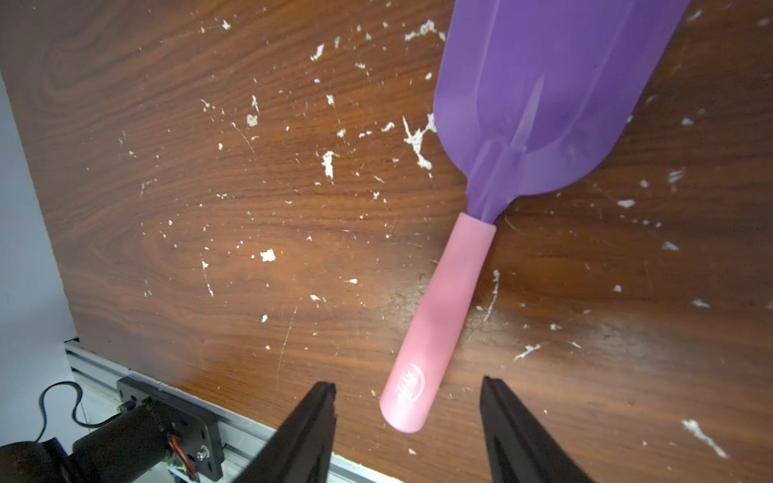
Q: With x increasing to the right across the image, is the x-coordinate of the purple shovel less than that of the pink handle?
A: no
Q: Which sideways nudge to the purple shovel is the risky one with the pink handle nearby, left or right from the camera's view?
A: left
